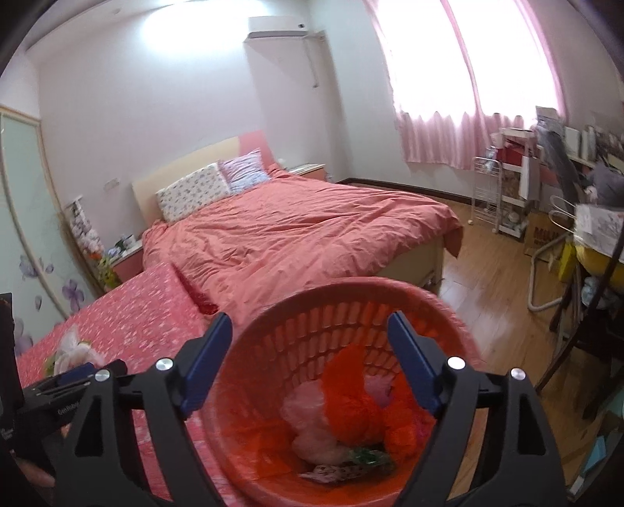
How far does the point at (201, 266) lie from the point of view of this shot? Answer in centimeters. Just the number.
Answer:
98.6
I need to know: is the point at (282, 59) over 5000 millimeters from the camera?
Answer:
no
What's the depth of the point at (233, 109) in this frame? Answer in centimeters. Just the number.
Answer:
212.8
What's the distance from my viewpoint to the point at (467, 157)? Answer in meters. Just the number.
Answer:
1.680
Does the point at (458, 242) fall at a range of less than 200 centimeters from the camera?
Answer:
yes
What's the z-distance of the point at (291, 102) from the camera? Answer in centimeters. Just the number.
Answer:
244.6
